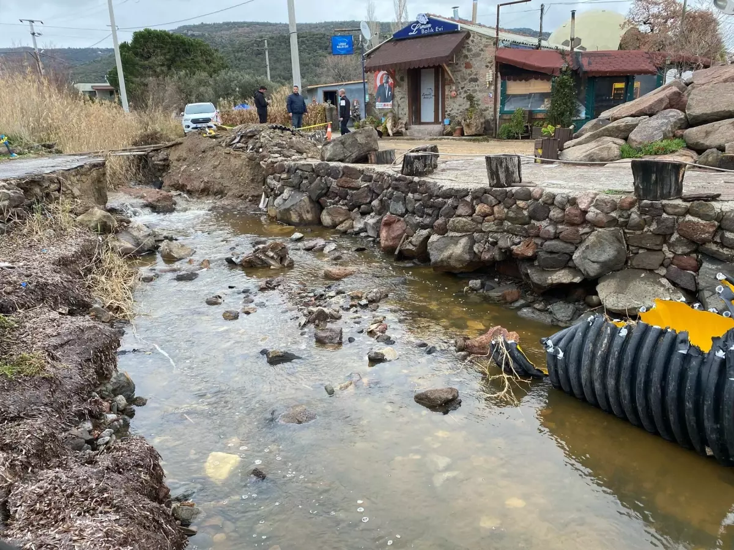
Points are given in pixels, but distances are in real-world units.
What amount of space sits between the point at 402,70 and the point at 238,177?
9735 millimetres

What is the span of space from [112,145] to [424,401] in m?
12.8

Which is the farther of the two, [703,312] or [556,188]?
[556,188]

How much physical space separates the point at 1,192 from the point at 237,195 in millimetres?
5996

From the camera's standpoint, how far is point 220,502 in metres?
3.42

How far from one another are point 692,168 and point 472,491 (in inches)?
258

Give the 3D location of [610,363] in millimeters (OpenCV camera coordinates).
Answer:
(1832, 670, 4129)

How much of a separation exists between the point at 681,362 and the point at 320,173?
798 cm

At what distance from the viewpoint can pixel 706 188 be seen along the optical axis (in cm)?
635

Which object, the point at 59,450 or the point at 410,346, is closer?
the point at 59,450

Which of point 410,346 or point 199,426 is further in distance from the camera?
point 410,346

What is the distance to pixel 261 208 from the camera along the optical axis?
1218cm

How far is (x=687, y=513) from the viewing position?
334 centimetres

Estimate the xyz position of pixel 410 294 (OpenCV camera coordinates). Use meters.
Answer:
(0.55, 0.24, 6.96)

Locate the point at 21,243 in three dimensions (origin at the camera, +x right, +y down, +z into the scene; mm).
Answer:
(-4164, -379, 6598)

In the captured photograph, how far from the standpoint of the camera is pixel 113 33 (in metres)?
24.1

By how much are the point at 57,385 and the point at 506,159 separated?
17.8 feet

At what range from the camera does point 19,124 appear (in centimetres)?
1266

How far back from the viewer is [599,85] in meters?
17.5

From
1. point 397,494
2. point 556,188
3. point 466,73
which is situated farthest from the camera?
point 466,73

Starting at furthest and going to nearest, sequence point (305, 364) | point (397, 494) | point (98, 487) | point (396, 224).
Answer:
point (396, 224) → point (305, 364) → point (397, 494) → point (98, 487)

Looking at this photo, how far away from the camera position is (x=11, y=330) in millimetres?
4285

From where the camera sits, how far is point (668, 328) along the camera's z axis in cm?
403
